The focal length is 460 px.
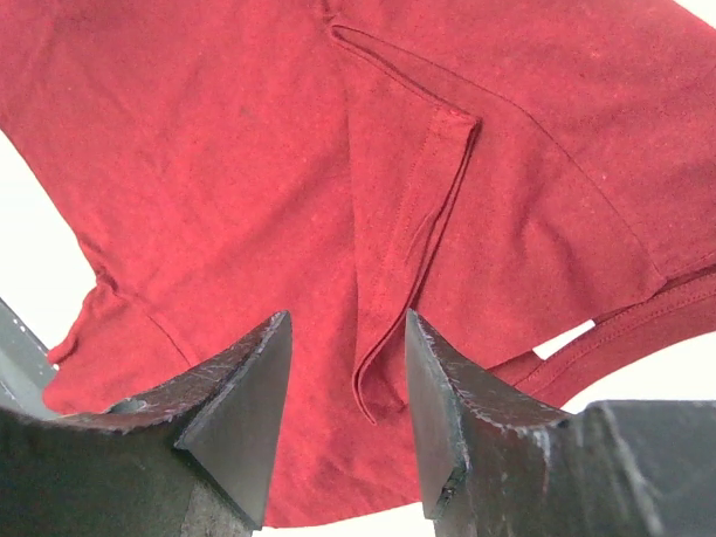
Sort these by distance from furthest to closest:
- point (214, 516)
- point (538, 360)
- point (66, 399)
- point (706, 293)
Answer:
point (66, 399) → point (538, 360) → point (706, 293) → point (214, 516)

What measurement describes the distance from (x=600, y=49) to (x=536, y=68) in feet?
0.095

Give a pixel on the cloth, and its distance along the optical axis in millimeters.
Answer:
(202, 140), 309 millimeters

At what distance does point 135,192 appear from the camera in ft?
1.109

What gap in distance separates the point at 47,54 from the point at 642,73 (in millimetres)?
415

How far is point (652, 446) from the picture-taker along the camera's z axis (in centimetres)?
3.1

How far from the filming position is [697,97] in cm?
20.1

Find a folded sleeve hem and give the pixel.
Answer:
(417, 222)

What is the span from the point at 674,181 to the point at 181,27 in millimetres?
306

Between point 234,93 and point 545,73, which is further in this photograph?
point 234,93

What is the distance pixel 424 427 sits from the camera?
10.1 centimetres

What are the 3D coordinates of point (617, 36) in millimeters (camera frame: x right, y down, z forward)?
(121, -108, 211)

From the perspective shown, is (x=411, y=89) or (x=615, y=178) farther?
(x=411, y=89)

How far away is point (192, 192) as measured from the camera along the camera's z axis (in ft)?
1.040

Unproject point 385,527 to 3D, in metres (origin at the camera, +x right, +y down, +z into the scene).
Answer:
(0.017, 0.162, 0.286)

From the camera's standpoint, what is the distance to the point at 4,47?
38.1 centimetres

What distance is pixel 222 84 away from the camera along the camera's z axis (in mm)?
298

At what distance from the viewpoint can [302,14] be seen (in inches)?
10.60

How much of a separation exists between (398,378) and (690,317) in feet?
0.491
